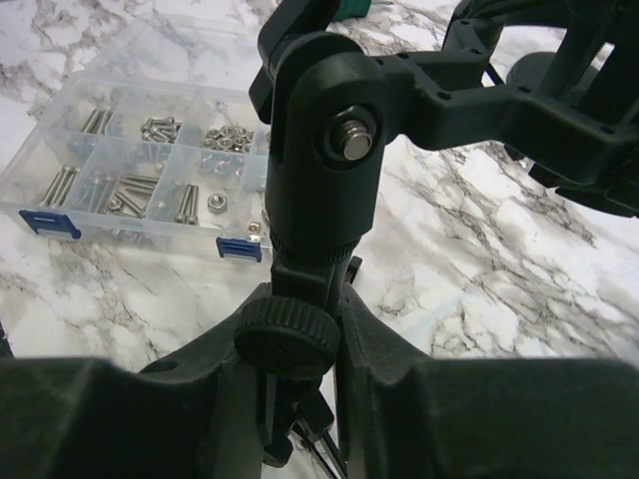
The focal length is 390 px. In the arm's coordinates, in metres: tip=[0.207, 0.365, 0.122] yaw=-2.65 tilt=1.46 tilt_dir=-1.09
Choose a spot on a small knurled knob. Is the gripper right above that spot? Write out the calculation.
Small knurled knob: at (287, 336)
Spot straight below the gripper: (306, 293)
Gap right in the image: about -0.006 m
Gap up in the image: about -0.035 m
Image right, in the arm's axes = (cos(yaw), sin(yaw)) = (cos(-2.65), sin(-2.65)) = (-0.882, -0.472)
Image up, in the arm's axes = (-sin(yaw), cos(yaw)) = (0.472, -0.882)
Move = gap right * image right + gap up * image up = -0.006 * (-0.882, -0.472) + (-0.035) * (0.472, -0.882) = (-0.011, 0.034) m
New position = tip + move = (0.207, 0.365) + (-0.011, 0.034) = (0.196, 0.399) m
Length of the move = sqrt((-0.011)^2 + 0.034^2) = 0.036 m
Lined up (within 0.02 m)? 0.036 >= 0.02, so no
